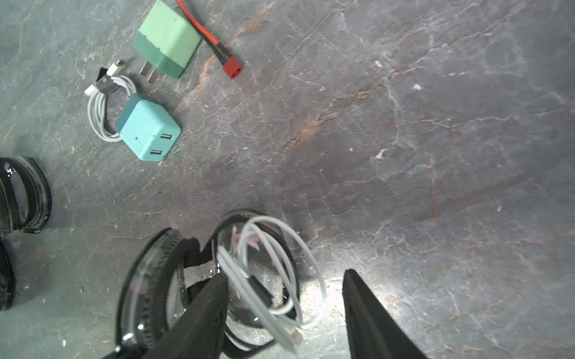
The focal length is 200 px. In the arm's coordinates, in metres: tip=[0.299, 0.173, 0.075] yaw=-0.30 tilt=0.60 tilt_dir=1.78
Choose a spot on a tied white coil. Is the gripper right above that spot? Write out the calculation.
Tied white coil: at (99, 114)
Where the gripper would land: (310, 248)
Gap right in the image ~ -0.238 m
Gap up in the image ~ 0.118 m
Image right, in the arm's axes = (cos(yaw), sin(yaw)) = (cos(-0.30), sin(-0.30)) = (0.955, -0.296)
Image up, in the arm's axes = (-sin(yaw), cos(yaw)) = (0.296, 0.955)
Move = gap right * image right + gap up * image up = -0.238 * (0.955, -0.296) + 0.118 * (0.296, 0.955) = (-0.192, 0.183) m
New position = tip + move = (0.299, 0.173) + (-0.192, 0.183) = (0.107, 0.356) m
Distance to move = sqrt((-0.192)**2 + 0.183**2) = 0.265 m
Lined up (within 0.02 m)? 0.265 >= 0.02, so no
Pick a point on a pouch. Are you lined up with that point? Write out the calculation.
Pouch: at (149, 280)
Where the gripper would land: (310, 248)
Gap right in the image ~ -0.061 m
Gap up in the image ~ 0.003 m
Image right, in the arm's axes = (cos(yaw), sin(yaw)) = (cos(-0.30), sin(-0.30)) = (0.955, -0.296)
Image up, in the arm's axes = (-sin(yaw), cos(yaw)) = (0.296, 0.955)
Move = gap right * image right + gap up * image up = -0.061 * (0.955, -0.296) + 0.003 * (0.296, 0.955) = (-0.057, 0.021) m
New position = tip + move = (0.299, 0.173) + (-0.057, 0.021) = (0.242, 0.194) m
Distance to move = sqrt((-0.057)**2 + 0.021**2) = 0.061 m
Lined up (within 0.02 m)? 0.061 >= 0.02, so no
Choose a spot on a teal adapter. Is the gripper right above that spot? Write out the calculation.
Teal adapter: at (149, 130)
Where the gripper would land: (310, 248)
Gap right in the image ~ -0.135 m
Gap up in the image ~ 0.089 m
Image right, in the arm's axes = (cos(yaw), sin(yaw)) = (cos(-0.30), sin(-0.30)) = (0.955, -0.296)
Image up, in the arm's axes = (-sin(yaw), cos(yaw)) = (0.296, 0.955)
Move = gap right * image right + gap up * image up = -0.135 * (0.955, -0.296) + 0.089 * (0.296, 0.955) = (-0.103, 0.125) m
New position = tip + move = (0.299, 0.173) + (-0.103, 0.125) = (0.196, 0.298) m
Distance to move = sqrt((-0.103)**2 + 0.125**2) = 0.162 m
Lined up (within 0.02 m)? 0.162 >= 0.02, so no
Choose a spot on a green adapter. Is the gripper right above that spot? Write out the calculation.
Green adapter: at (166, 39)
Where the gripper would land: (310, 248)
Gap right in the image ~ -0.115 m
Gap up in the image ~ 0.160 m
Image right, in the arm's axes = (cos(yaw), sin(yaw)) = (cos(-0.30), sin(-0.30)) = (0.955, -0.296)
Image up, in the arm's axes = (-sin(yaw), cos(yaw)) = (0.296, 0.955)
Move = gap right * image right + gap up * image up = -0.115 * (0.955, -0.296) + 0.160 * (0.296, 0.955) = (-0.062, 0.187) m
New position = tip + move = (0.299, 0.173) + (-0.062, 0.187) = (0.237, 0.360) m
Distance to move = sqrt((-0.062)**2 + 0.187**2) = 0.197 m
Lined up (within 0.02 m)? 0.197 >= 0.02, so no
